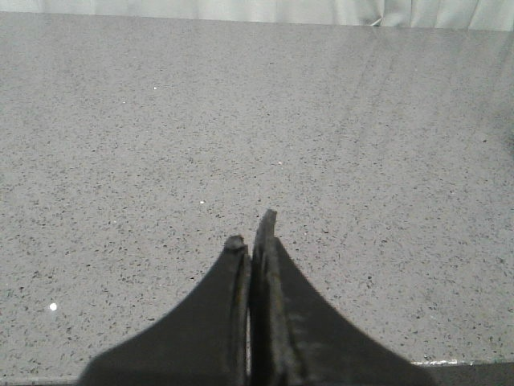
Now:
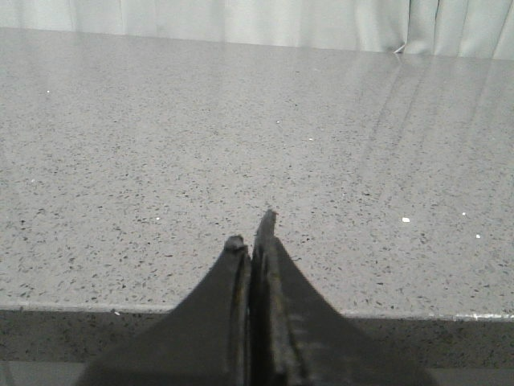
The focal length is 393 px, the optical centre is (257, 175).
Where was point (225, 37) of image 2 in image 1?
[198, 13]
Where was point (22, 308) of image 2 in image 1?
[33, 382]
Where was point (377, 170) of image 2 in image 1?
[337, 200]
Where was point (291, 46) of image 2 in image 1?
[266, 21]
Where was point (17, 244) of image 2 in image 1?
[20, 315]
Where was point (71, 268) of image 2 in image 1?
[68, 338]
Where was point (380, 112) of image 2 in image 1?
[347, 118]
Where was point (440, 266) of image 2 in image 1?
[379, 313]
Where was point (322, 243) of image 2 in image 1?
hidden
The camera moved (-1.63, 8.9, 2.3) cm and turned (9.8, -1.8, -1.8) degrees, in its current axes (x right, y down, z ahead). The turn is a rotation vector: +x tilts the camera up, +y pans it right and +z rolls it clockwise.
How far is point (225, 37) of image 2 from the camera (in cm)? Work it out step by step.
In image 1: (198, 13)
Lens distortion: small
With the camera's turn undone = (198, 13) rotated by (-9.8, 1.8, 1.8) degrees = (217, 86)
Disparity in y = 86 - 37 = 49 px
Pixels from centre = 86 - 175 = -89 px
Depth = (focal length * move down - pixels from centre * move ahead) / disparity = (393 * 8.9 - (-89) * 2.3) / 49 = (3497.7 - (-204.7)) / 49 = 3702.4 / 49 = 75.6 cm
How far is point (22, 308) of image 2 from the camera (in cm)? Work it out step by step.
In image 1: (33, 382)
Lens distortion: small
With the camera's turn undone = (33, 382) rotated by (-9.8, 1.8, 1.8) degrees = (17, 464)
Disparity in y = 464 - 308 = 156 px
Pixels from centre = 464 - 175 = 289 px
Depth = (focal length * move down - pixels from centre * move ahead) / disparity = (393 * 8.9 - 289 * 2.3) / 156 = (3497.7 - 664.7) / 156 = 2833 / 156 = 18.2 cm
